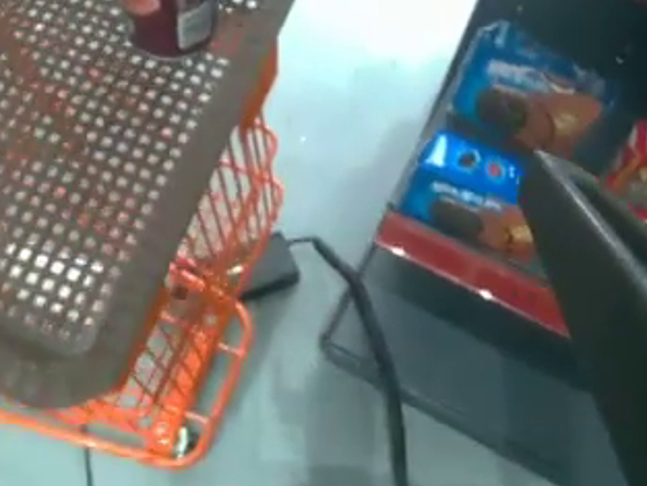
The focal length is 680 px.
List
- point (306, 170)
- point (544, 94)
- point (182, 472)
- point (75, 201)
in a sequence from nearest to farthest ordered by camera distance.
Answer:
point (75, 201) < point (544, 94) < point (182, 472) < point (306, 170)

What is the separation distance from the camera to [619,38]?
718 millimetres

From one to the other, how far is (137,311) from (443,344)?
84.9 centimetres

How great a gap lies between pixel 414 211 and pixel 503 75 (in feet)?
0.519

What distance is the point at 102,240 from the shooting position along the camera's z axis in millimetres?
385

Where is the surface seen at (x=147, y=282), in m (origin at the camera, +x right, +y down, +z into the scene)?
(-0.079, 0.018, 0.303)

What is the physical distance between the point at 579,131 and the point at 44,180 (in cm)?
51.9

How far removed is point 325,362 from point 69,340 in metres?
0.784

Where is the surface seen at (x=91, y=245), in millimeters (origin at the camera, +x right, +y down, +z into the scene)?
(-134, 2, 383)

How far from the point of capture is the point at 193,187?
1.063ft

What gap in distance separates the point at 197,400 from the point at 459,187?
0.596m

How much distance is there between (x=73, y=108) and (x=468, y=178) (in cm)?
37.0

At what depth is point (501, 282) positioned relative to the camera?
2.379ft

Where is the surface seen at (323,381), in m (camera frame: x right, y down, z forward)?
(-0.003, 0.218, 1.105)

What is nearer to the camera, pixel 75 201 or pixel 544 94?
pixel 75 201

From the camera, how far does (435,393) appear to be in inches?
41.89

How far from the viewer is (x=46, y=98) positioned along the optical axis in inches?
16.44

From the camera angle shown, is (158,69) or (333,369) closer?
(158,69)

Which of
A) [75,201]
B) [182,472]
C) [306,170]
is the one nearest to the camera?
[75,201]

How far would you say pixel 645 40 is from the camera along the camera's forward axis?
2.370 feet

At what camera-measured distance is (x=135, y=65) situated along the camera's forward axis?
436 millimetres

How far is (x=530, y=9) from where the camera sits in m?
0.725
